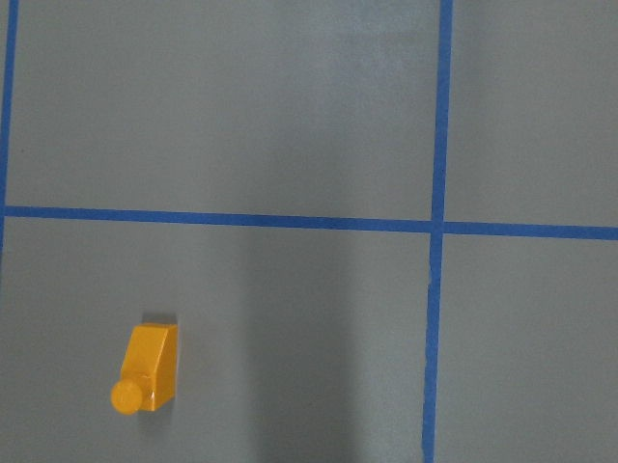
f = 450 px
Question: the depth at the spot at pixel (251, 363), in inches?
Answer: Estimated at 15.0 inches.

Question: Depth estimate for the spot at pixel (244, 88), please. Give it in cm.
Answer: 38.7 centimeters.

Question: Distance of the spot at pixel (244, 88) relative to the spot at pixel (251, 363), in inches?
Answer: Close to 9.3 inches.

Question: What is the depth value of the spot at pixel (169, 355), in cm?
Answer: About 37.8 centimeters from the camera.

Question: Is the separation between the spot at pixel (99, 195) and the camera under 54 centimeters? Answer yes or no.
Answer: yes

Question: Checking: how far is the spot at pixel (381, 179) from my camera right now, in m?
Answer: Estimated at 0.369 meters.

